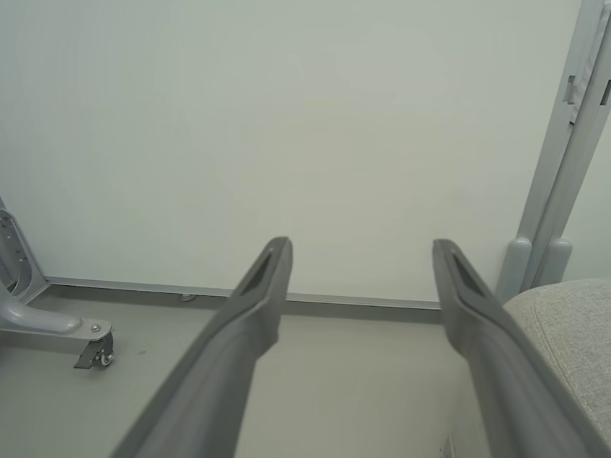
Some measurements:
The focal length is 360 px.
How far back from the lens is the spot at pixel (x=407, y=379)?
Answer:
The spot at pixel (x=407, y=379) sits about 0.587 meters away.
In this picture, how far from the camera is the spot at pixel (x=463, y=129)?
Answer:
That's 0.471 meters.
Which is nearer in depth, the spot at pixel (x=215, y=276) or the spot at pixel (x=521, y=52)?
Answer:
The nearer one is the spot at pixel (x=521, y=52).
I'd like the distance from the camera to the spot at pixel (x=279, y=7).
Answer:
Maybe 0.435 meters.
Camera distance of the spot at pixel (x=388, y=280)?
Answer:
Approximately 0.628 meters.
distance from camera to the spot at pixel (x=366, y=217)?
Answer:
Close to 0.570 meters.
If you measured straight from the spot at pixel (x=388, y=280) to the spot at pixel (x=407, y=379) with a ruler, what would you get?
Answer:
I get 0.169 meters.
